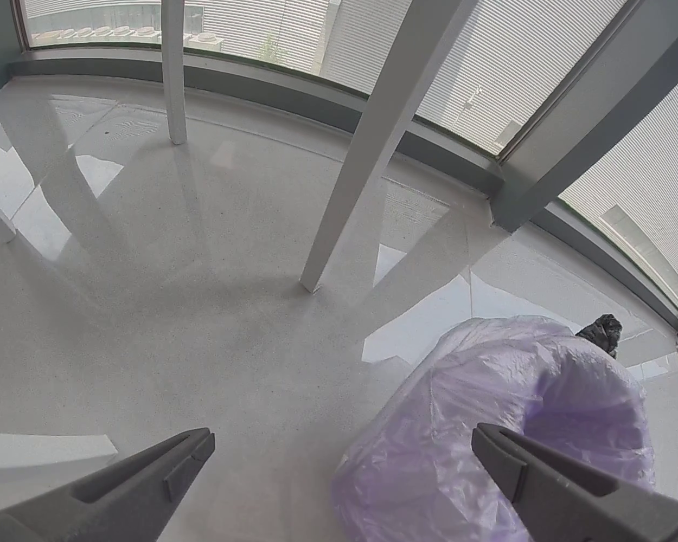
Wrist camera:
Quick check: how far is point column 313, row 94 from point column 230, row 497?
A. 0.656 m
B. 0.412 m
A
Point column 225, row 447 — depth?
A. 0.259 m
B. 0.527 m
A
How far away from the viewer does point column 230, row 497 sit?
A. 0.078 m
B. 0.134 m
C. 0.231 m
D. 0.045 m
C
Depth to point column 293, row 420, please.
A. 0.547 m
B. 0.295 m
B
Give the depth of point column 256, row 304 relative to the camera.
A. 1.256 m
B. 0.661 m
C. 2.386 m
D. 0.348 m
D
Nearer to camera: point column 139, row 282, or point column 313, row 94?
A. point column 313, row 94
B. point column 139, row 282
B
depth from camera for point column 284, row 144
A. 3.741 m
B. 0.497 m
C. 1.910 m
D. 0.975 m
B
